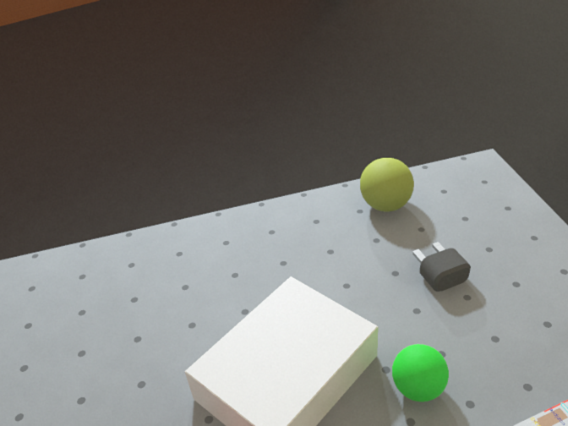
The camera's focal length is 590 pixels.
Depth estimate for pixel column 337, row 387, please.
Answer:
45.6 cm.
What's the depth to the charger at pixel column 443, row 268?
Answer:
53.2 cm.
If you stretched a string from pixel column 271, row 368 straight to pixel column 222, row 96, how long would it be?
Answer:
204.9 cm.
Does the gap between the lens and pixel column 253, row 169 exceed 82 cm?
Answer:
Yes.
The ball at pixel column 386, row 184 farther than the box at pixel column 284, row 361 by?
Answer:
14.5 cm.
What's the distance to pixel column 300, row 403 from the camera position?
Answer:
42.5 cm.
Check whether pixel column 222, row 96 lies at a greater depth than pixel column 271, row 368.
Answer:
Yes.
